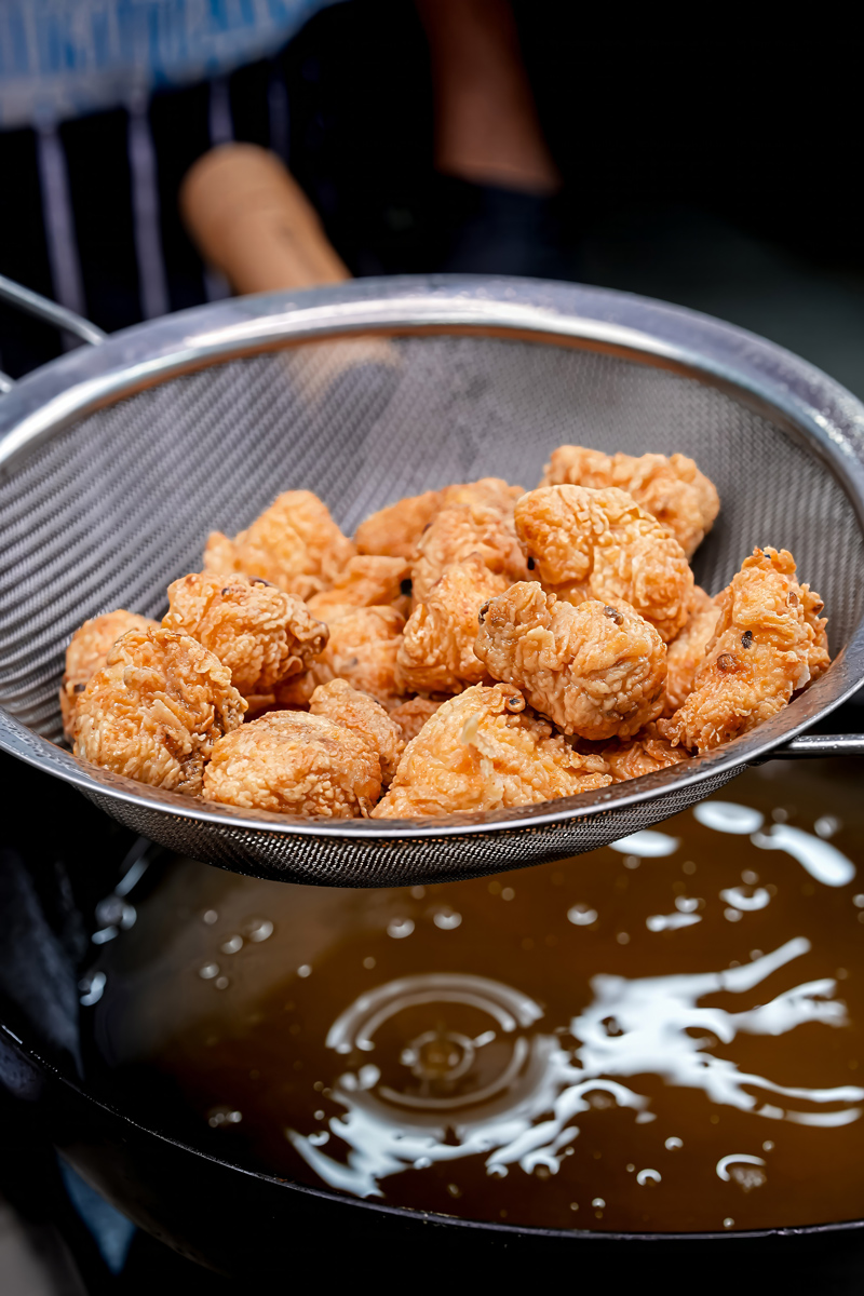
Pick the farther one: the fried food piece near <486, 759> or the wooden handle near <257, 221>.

wooden handle

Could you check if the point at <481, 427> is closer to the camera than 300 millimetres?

no

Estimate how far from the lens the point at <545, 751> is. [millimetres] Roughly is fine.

435

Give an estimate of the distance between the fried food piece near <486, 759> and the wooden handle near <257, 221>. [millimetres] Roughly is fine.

354

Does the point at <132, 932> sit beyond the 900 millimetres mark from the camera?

no

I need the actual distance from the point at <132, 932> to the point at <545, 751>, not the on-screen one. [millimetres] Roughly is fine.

166

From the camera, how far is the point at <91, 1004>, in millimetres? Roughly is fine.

511

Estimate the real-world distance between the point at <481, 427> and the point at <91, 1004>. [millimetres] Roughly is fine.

219

